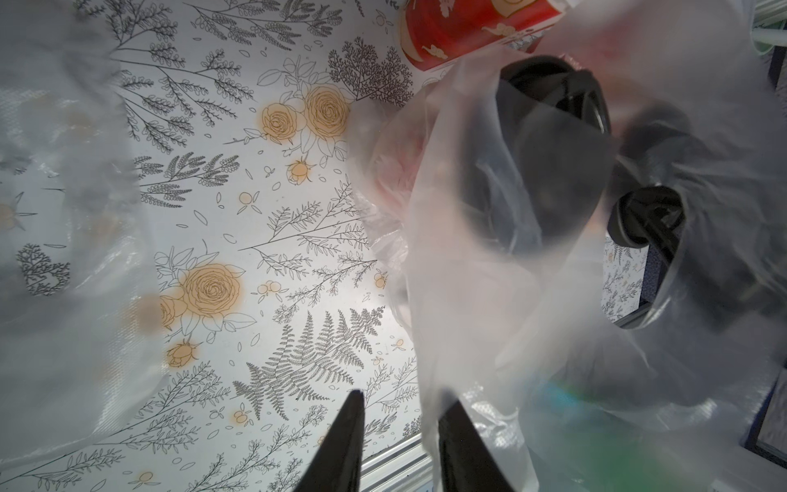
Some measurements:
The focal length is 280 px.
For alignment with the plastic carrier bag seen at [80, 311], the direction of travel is left.
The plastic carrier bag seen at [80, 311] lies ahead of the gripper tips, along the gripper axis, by 9 centimetres.
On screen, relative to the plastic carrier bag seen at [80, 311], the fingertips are lower.
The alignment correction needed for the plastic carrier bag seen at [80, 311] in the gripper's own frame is 23 centimetres to the left and 4 centimetres down.
